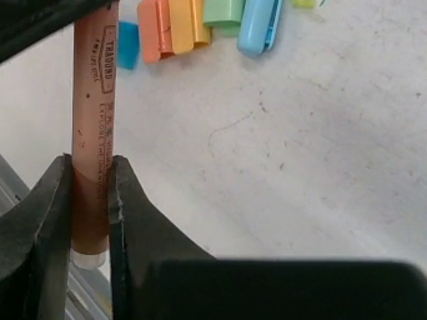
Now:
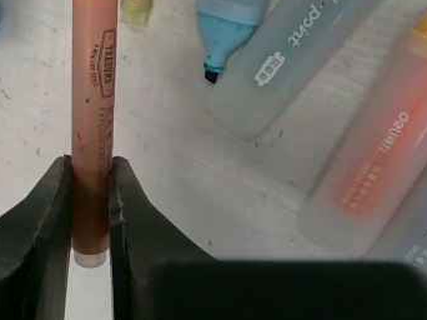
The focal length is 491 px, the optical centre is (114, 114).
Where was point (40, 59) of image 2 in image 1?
[316, 81]
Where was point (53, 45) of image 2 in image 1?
[335, 71]
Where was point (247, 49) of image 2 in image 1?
out of view
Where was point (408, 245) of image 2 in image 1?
out of view
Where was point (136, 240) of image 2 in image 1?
on the gripper
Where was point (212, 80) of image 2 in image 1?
out of view
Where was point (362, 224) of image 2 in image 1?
out of view
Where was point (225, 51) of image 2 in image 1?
out of view
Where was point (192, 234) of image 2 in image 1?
out of view
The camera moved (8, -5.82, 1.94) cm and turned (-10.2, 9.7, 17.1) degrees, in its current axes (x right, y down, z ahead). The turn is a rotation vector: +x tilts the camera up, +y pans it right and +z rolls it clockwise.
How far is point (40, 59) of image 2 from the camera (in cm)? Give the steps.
Match in image 1: (316, 81)
Lens distortion: small
Without the rotation = (316, 81) rotated by (10.2, -9.7, -17.1) degrees = (200, -50)
Disparity in x = 200 − 40 = 160 px
Pixels from centre = 200 − 114 = 86 px
Depth = (focal length × move right − pixels from centre × move ahead) ÷ disparity = (491 × 8 − 86 × 1.94) ÷ 160 = (3928 − 166.84) ÷ 160 = 3761.16 ÷ 160 = 23.5 cm
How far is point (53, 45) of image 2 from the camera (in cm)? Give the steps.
Match in image 1: (335, 71)
Lens distortion: small
Without the rotation = (335, 71) rotated by (10.2, -9.7, -17.1) degrees = (215, -64)
Disparity in x = 215 − 53 = 162 px
Pixels from centre = 215 − 114 = 101 px
Depth = (focal length × move right − pixels from centre × move ahead) ÷ disparity = (491 × 8 − 101 × 1.94) ÷ 162 = (3928 − 195.94) ÷ 162 = 3732.06 ÷ 162 = 23.0 cm
